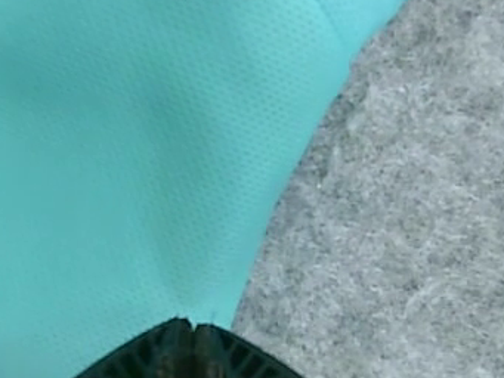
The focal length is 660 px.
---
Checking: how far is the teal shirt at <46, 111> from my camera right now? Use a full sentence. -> The distance from the camera to the teal shirt at <46, 111> is 154 millimetres.
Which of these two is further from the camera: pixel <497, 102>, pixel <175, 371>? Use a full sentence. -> Of the pair pixel <497, 102> and pixel <175, 371>, the one farther out is pixel <497, 102>.
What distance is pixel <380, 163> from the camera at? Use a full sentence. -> Pixel <380, 163> is at a depth of 165 millimetres.
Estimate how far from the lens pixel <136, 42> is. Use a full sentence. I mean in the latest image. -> Pixel <136, 42> appears at a camera distance of 153 millimetres.
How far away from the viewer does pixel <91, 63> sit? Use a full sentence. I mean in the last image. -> Looking through the camera, pixel <91, 63> is about 155 millimetres away.
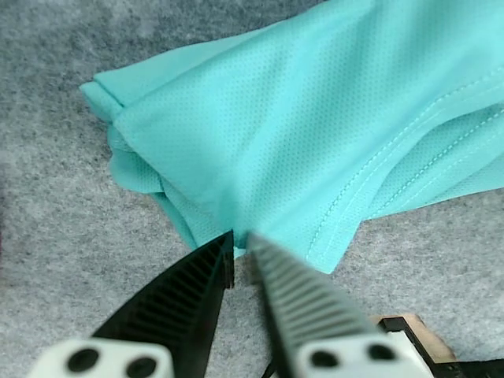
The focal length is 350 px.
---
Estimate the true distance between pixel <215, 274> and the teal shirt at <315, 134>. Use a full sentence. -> distance from pixel <215, 274> to the teal shirt at <315, 134> is roughly 58 millimetres
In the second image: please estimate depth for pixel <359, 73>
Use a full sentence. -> From where the picture was taken, pixel <359, 73> is about 118 millimetres away.
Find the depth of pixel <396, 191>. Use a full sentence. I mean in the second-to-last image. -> The distance between the lens and pixel <396, 191> is 165 millimetres.
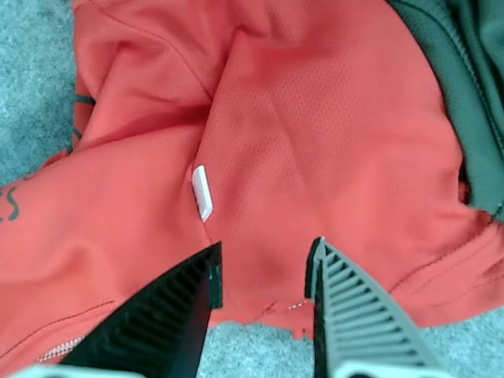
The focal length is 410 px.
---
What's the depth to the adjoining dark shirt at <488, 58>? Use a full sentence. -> The range from the camera to the adjoining dark shirt at <488, 58> is 143 millimetres.
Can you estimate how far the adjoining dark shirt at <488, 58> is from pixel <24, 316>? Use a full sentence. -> As the crow flies, pixel <24, 316> to the adjoining dark shirt at <488, 58> is 200 millimetres.
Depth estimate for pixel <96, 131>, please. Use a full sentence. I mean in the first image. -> Pixel <96, 131> appears at a camera distance of 152 millimetres.
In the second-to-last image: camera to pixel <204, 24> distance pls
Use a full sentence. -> The distance between the lens and pixel <204, 24> is 134 millimetres.
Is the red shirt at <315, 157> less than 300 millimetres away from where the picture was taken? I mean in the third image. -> Yes
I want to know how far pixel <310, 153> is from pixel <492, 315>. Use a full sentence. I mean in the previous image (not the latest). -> The 3D distance between pixel <310, 153> and pixel <492, 315> comes to 186 millimetres.
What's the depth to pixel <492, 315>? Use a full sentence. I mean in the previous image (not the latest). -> In camera coordinates, pixel <492, 315> has a depth of 222 millimetres.
